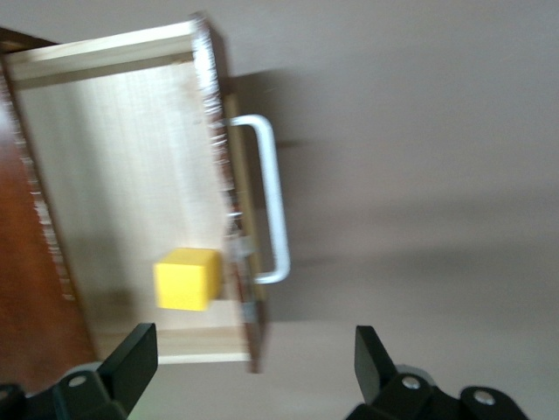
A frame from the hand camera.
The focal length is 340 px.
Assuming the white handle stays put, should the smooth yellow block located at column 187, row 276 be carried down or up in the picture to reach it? up
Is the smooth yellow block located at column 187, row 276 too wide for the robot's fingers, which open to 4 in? nope
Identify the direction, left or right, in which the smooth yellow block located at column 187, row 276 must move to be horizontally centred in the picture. right
